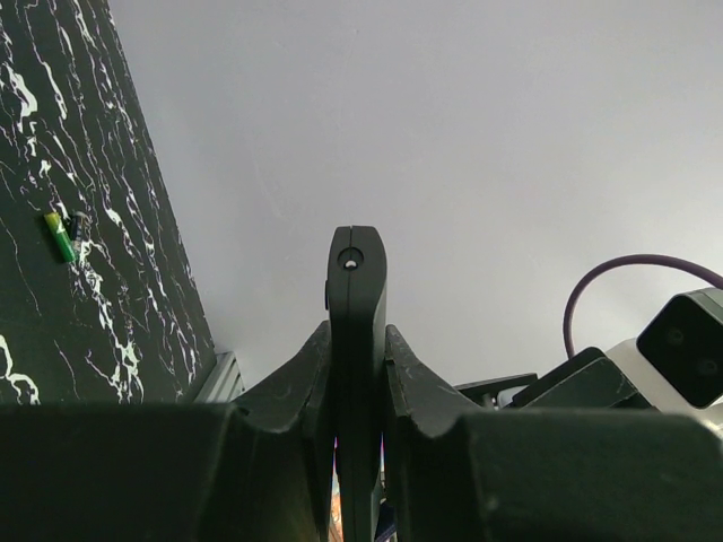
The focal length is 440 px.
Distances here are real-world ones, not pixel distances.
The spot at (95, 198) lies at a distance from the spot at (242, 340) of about 40 cm.
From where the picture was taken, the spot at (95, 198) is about 45 cm away.
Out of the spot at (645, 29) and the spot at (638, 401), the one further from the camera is the spot at (645, 29).
